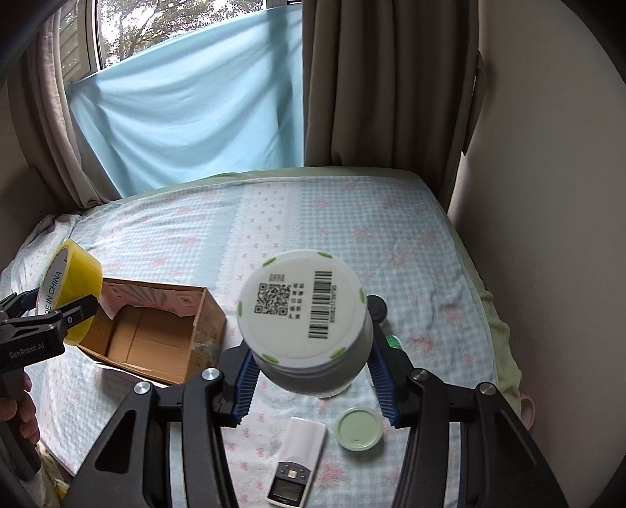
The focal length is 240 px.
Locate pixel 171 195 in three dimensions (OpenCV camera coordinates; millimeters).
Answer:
(-444, -204, 646)

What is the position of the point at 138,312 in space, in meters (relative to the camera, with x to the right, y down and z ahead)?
(-0.371, 0.111, 0.407)

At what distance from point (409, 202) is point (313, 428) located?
53.3 centimetres

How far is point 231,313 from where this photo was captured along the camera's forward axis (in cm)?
43.6

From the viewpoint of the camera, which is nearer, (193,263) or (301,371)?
(301,371)

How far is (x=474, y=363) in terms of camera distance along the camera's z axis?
327mm

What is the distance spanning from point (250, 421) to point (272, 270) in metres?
0.365

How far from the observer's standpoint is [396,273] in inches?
17.92

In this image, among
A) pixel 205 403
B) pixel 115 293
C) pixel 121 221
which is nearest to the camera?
pixel 205 403

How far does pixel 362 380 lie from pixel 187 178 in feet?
2.846

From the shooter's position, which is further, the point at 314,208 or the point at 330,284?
the point at 314,208

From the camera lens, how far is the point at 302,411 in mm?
332

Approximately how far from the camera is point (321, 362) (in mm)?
70

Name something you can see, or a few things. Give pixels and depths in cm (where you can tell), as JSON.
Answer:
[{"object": "wall", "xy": [547, 195]}, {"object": "white remote", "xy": [297, 457], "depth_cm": 27.0}, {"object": "checked bedspread", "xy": [391, 242], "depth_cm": 49.2}, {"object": "box", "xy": [203, 324], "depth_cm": 33.6}, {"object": "roll", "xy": [76, 269]}, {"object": "pale green lid", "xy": [359, 428], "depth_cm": 28.1}]

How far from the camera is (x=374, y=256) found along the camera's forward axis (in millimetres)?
476

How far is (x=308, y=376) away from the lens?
7.6cm

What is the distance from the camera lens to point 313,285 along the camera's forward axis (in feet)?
0.275

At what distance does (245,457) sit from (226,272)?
14.49 inches
